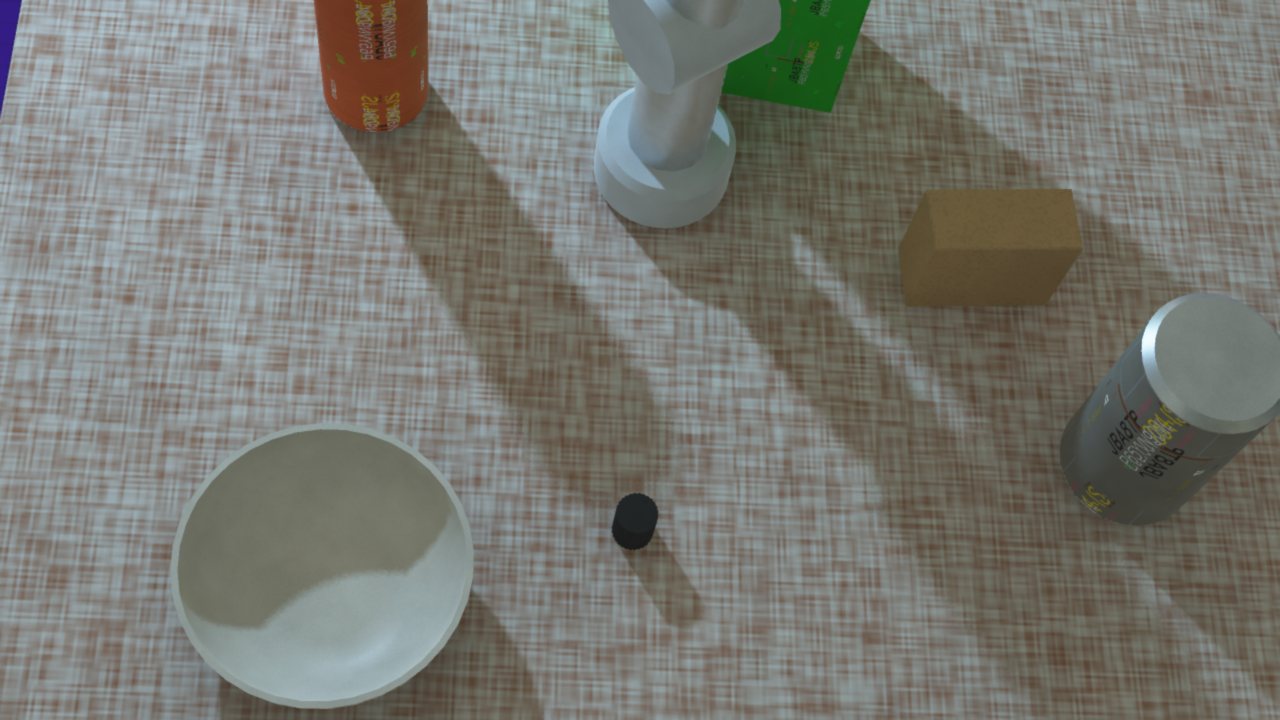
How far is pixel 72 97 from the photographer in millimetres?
906

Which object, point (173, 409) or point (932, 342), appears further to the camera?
point (932, 342)

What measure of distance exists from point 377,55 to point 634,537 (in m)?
0.256

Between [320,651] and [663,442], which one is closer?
[320,651]

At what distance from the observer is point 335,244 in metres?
0.886

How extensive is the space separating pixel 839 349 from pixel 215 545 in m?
0.312

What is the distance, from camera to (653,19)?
30.25 inches

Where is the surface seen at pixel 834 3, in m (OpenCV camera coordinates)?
(0.093, -0.170, 0.865)

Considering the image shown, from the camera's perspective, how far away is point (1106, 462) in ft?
2.703

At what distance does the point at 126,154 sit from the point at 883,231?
0.380m

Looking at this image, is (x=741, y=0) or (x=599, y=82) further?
(x=599, y=82)

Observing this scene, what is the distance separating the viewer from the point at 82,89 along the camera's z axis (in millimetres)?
909

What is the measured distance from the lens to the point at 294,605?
803mm

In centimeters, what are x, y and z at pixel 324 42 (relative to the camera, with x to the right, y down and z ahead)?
(-14.9, -15.0, 85.8)

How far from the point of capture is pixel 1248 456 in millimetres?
886

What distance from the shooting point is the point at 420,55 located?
2.868ft

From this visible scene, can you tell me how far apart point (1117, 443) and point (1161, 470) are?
22 mm
